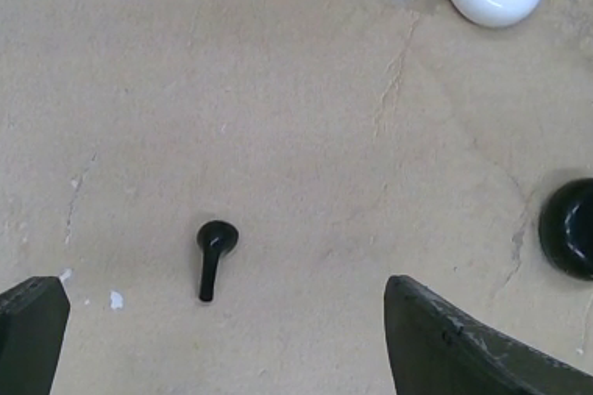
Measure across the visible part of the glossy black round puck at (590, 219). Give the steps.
Actual size ≈ 4.7 cm
Endpoints: (590, 178), (590, 280)
Size in the image = 280 - 178 = 102 px
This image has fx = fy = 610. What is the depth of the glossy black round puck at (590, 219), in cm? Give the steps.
Distance from the camera = focal length · actual size / size in the image = 610 · 4.7 / 102 = 28.1 cm
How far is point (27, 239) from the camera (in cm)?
23.0
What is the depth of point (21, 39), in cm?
23.5
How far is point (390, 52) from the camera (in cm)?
27.8
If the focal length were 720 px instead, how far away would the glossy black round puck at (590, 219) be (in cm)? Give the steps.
Distance from the camera = focal length · actual size / size in the image = 720 · 4.7 / 102 = 33.2 cm
